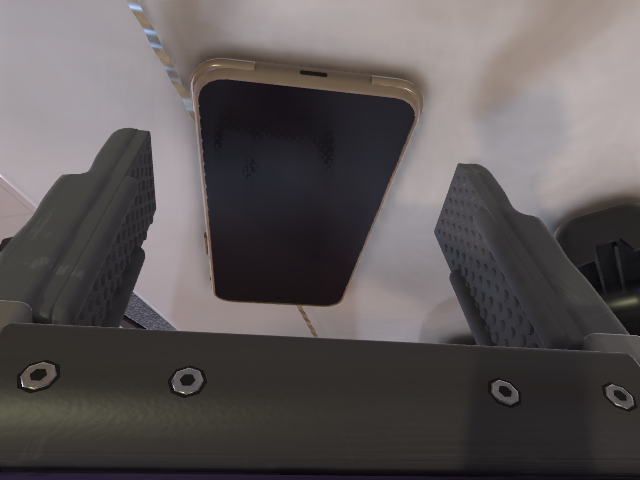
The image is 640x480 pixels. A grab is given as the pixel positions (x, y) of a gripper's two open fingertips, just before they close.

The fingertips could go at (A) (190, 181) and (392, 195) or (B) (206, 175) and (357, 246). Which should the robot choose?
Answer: A

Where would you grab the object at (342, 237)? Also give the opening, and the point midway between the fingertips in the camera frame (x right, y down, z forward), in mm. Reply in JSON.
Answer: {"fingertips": [[194, 207], [381, 222]], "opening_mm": 90, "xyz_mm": [-14, -12, 225]}

